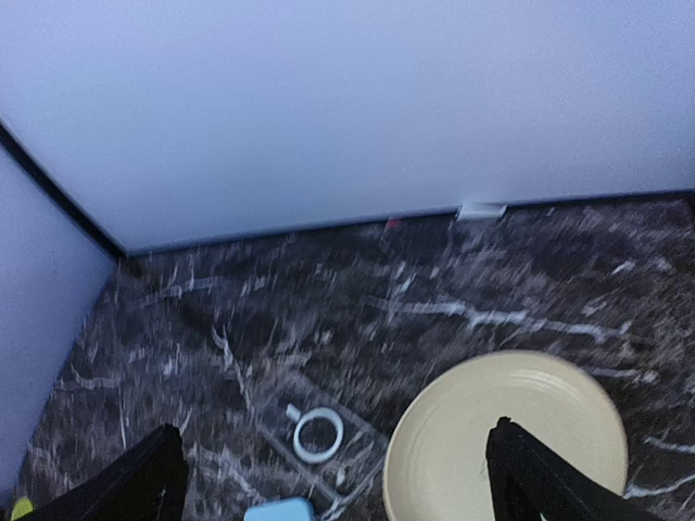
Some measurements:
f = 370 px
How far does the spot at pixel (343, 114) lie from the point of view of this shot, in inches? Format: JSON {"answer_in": 16.5}
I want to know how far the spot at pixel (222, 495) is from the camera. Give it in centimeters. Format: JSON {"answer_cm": 34.4}
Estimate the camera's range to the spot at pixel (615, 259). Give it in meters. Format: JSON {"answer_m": 0.326}
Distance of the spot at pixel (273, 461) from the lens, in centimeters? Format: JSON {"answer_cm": 35.2}
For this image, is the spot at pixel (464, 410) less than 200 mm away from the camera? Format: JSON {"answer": false}
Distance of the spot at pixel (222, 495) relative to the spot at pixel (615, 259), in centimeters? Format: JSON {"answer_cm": 50.2}
